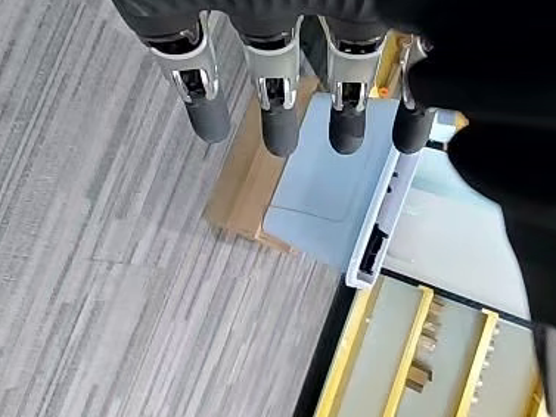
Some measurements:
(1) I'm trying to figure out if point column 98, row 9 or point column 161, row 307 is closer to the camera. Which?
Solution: point column 98, row 9
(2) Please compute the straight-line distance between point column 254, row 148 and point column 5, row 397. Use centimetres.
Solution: 70.8 centimeters
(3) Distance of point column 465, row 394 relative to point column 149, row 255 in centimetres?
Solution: 173.7 centimeters
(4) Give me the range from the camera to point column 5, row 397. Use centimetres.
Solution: 81.3 centimeters
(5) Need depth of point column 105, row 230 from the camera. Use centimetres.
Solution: 89.1 centimeters
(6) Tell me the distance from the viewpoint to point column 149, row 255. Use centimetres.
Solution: 101.7 centimeters
